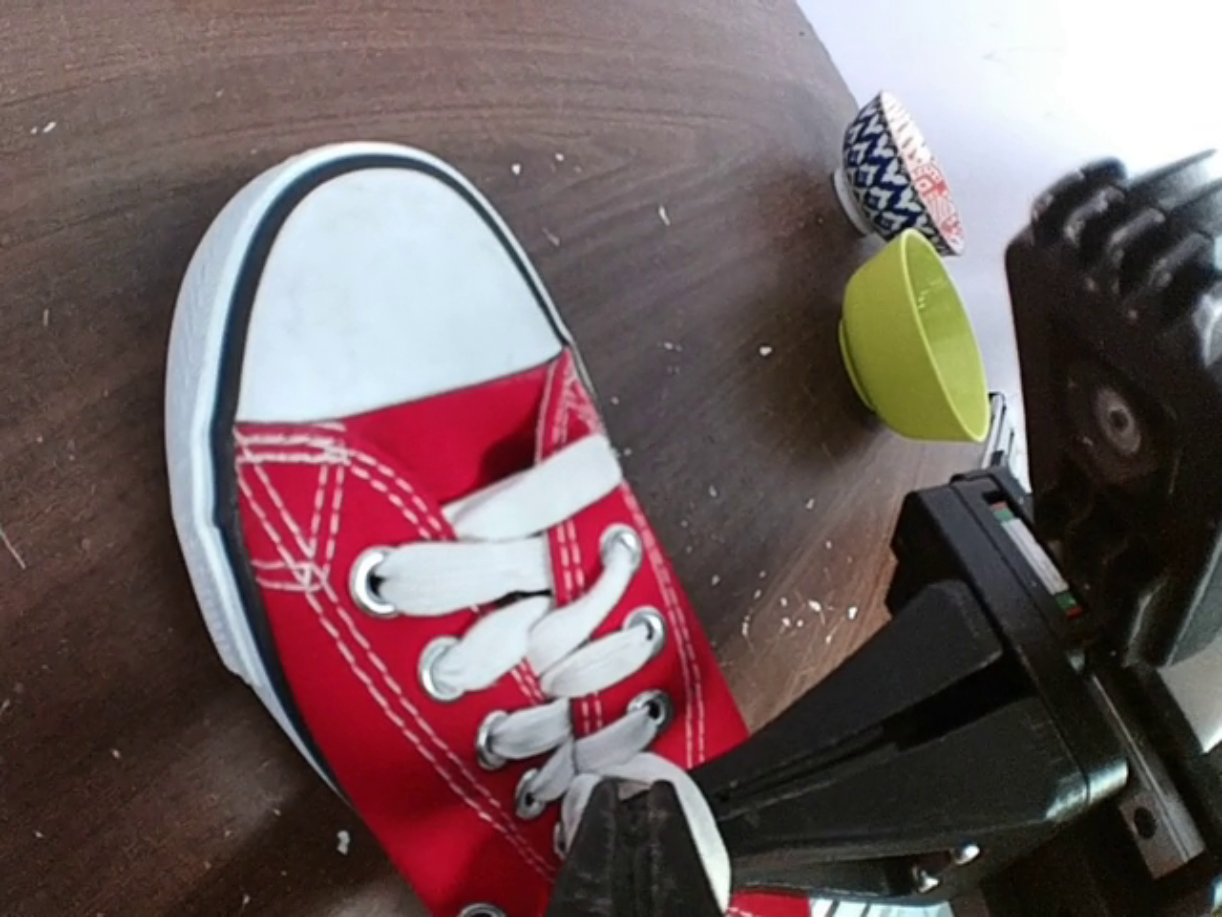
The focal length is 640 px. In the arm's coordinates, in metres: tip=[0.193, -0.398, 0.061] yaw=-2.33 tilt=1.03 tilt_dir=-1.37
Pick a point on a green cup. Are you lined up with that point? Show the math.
Green cup: pixel (909, 352)
Going straight down, the gripper lands at: (468, 777)
Error right in the picture ≈ 0.171 m
Error up in the picture ≈ 0.161 m
Picture right, in the arm's axes = (cos(yaw), sin(yaw)) = (cos(-2.33), sin(-2.33)) = (-0.688, -0.725)
Picture up, in the arm's axes = (-sin(yaw), cos(yaw)) = (0.725, -0.688)
Move = error right × picture right + error up × picture up = 0.171 × (-0.688, -0.725) + 0.161 × (0.725, -0.688) = (-0.001, -0.235) m
New position = tip + move = (0.193, -0.398) + (-0.001, -0.235) = (0.192, -0.633) m
Distance to move = √((-0.001)² + (-0.235)²) = 0.235 m
Lined up (within 0.02 m)? 0.235 ≥ 0.02, so no
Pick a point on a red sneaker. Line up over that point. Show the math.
Red sneaker: pixel (434, 577)
Going straight down, the gripper lands at: (468, 777)
Error right in the picture ≈ -0.034 m
Error up in the picture ≈ 0.033 m
Picture right, in the arm's axes = (cos(yaw), sin(yaw)) = (cos(-2.33), sin(-2.33)) = (-0.688, -0.725)
Picture up, in the arm's axes = (-sin(yaw), cos(yaw)) = (0.725, -0.688)
Move = error right × picture right + error up × picture up = -0.034 × (-0.688, -0.725) + 0.033 × (0.725, -0.688) = (0.047, 0.002) m
New position = tip + move = (0.193, -0.398) + (0.047, 0.002) = (0.240, -0.396) m
Distance to move = √(0.047² + 0.002²) = 0.047 m
Lined up already (within 0.02 m)? 0.047 ≥ 0.02, so no
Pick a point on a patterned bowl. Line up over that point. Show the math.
Patterned bowl: pixel (888, 182)
Going straight down, the gripper lands at: (468, 777)
Error right in the picture ≈ 0.196 m
Error up in the picture ≈ 0.286 m
Picture right, in the arm's axes = (cos(yaw), sin(yaw)) = (cos(-2.33), sin(-2.33)) = (-0.688, -0.725)
Picture up, in the arm's axes = (-sin(yaw), cos(yaw)) = (0.725, -0.688)
Move = error right × picture right + error up × picture up = 0.196 × (-0.688, -0.725) + 0.286 × (0.725, -0.688) = (0.073, -0.339) m
New position = tip + move = (0.193, -0.398) + (0.073, -0.339) = (0.266, -0.737) m
Distance to move = √(0.073² + (-0.339)²) = 0.347 m
Lined up already (within 0.02 m)? 0.347 ≥ 0.02, so no
